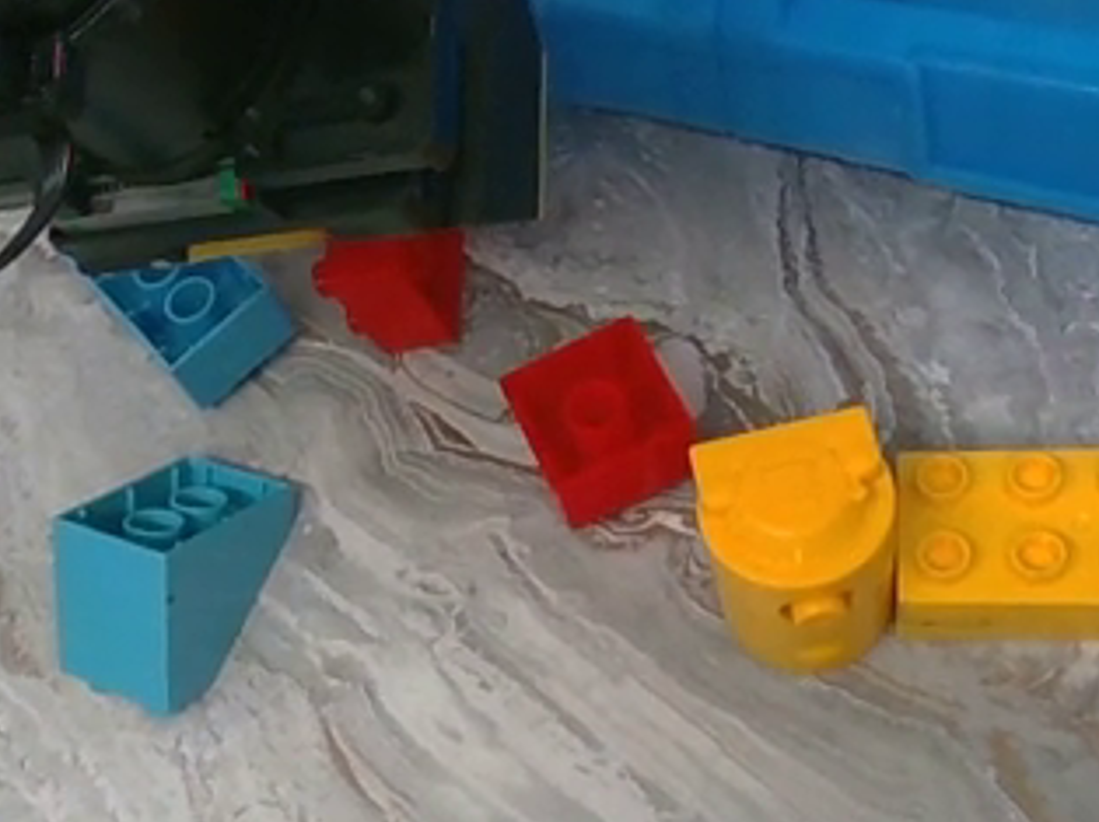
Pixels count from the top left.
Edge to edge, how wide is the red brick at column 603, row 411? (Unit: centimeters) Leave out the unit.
3.2
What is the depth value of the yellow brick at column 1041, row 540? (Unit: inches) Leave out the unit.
9.7
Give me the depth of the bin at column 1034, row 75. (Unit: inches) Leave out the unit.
9.8
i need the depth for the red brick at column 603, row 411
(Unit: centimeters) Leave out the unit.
28.9
